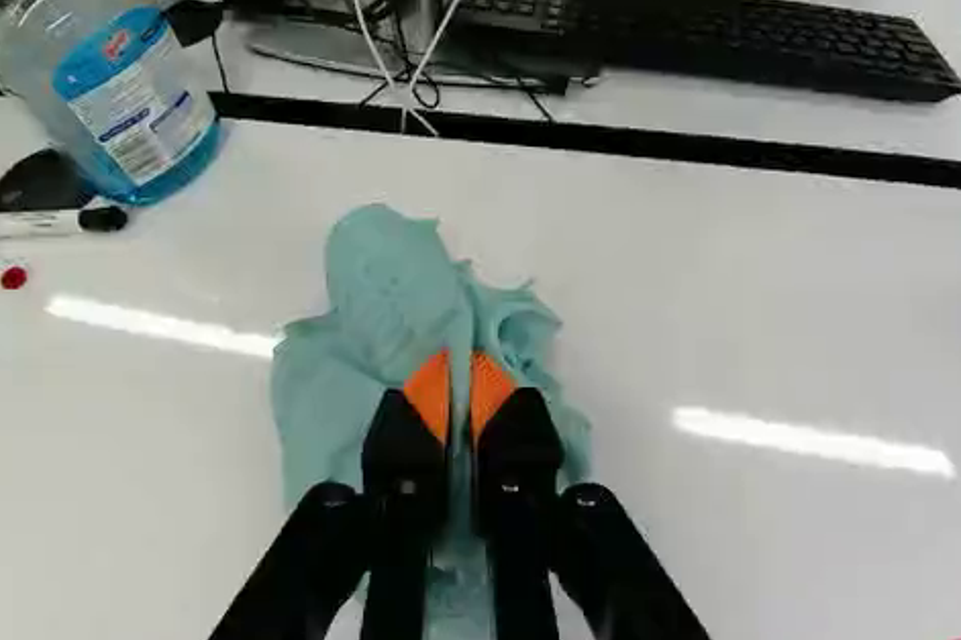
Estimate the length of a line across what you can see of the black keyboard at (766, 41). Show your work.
Actual size ≈ 41.9 cm
Edge pixels: (460, 8), (944, 61)
Size in pixels = √((944 - 460)² + (61 - 8)²) = 487 px
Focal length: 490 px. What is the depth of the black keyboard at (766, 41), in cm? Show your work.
Depth = focal length · actual size / size in pixels = 490 · 41.9 / 487 = 42.2 cm
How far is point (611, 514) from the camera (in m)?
0.118
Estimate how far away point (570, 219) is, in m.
0.358
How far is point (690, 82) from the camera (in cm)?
43.2
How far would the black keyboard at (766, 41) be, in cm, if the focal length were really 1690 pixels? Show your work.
Depth = focal length · actual size / size in pixels = 1690 · 41.9 / 487 = 145.4 cm
